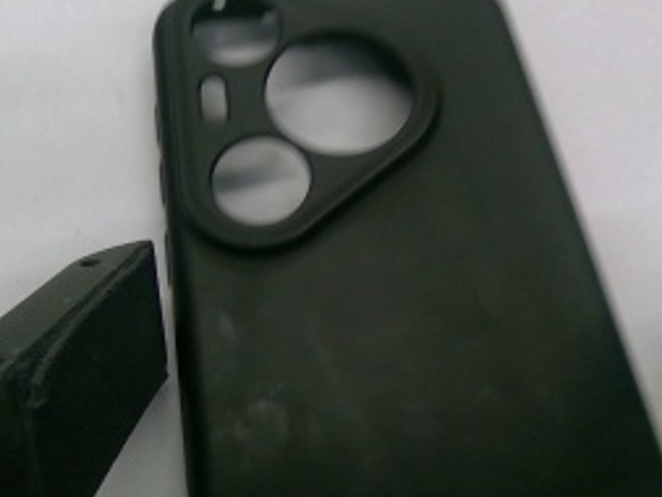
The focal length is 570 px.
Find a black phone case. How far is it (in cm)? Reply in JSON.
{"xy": [422, 438], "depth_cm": 9.1}
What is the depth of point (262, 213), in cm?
11.1
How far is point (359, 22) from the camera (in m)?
0.119
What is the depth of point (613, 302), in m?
0.113
